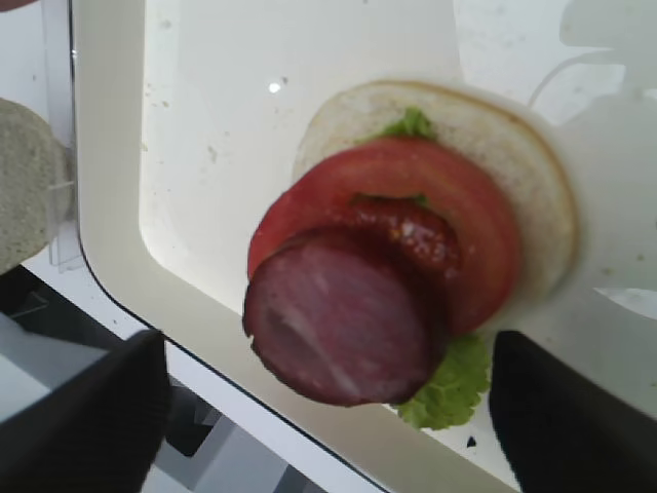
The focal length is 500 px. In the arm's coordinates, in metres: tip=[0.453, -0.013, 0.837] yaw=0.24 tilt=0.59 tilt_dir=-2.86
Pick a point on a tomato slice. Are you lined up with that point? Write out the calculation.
Tomato slice: pixel (468, 221)
Where the gripper would land: (364, 336)
Gap right in the image ≈ 0.018 m
Gap up in the image ≈ 0.033 m
Image right, in the arm's axes = (cos(yaw), sin(yaw)) = (cos(0.24), sin(0.24)) = (0.971, 0.238)
Image up, in the arm's axes = (-sin(yaw), cos(yaw)) = (-0.238, 0.971)
Move = gap right × image right + gap up × image up = 0.018 × (0.971, 0.238) + 0.033 × (-0.238, 0.971) = (0.010, 0.036) m
New position = tip + move = (0.453, -0.013) + (0.010, 0.036) = (0.463, 0.023) m
Length of the move = √(0.010² + 0.036²) = 0.037 m
Lined up (within 0.02 m)? 0.037 ≥ 0.02, so no
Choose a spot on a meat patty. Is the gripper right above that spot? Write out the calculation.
Meat patty: pixel (339, 327)
Where the gripper would land: (364, 336)
Gap right in the image ≈ -0.008 m
Gap up in the image ≈ 0.000 m
Image right, in the arm's axes = (cos(yaw), sin(yaw)) = (cos(0.24), sin(0.24)) = (0.971, 0.238)
Image up, in the arm's axes = (-sin(yaw), cos(yaw)) = (-0.238, 0.971)
Move = gap right × image right + gap up × image up = -0.008 × (0.971, 0.238) + 0.000 × (-0.238, 0.971) = (-0.008, -0.002) m
New position = tip + move = (0.453, -0.013) + (-0.008, -0.002) = (0.445, -0.015) m
Length of the move = √((-0.008)² + (-0.002)²) = 0.008 m
Lined up (within 0.02 m)? 0.008 < 0.02, so yes
